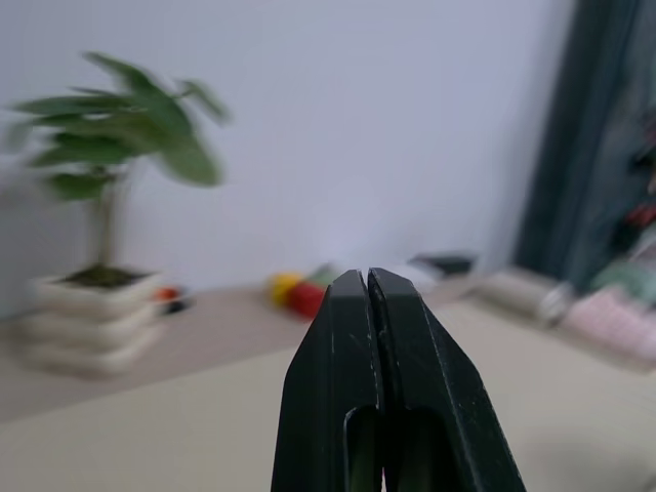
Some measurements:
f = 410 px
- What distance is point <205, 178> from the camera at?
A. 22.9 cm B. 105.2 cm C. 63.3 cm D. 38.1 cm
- D. 38.1 cm
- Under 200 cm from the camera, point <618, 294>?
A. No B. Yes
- B. Yes
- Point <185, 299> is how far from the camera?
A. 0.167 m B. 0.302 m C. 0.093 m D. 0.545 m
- D. 0.545 m
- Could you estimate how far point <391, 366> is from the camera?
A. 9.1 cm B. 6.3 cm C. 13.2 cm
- B. 6.3 cm
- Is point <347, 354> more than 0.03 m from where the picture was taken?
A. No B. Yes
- B. Yes
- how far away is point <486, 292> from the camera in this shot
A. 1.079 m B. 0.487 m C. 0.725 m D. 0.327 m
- C. 0.725 m
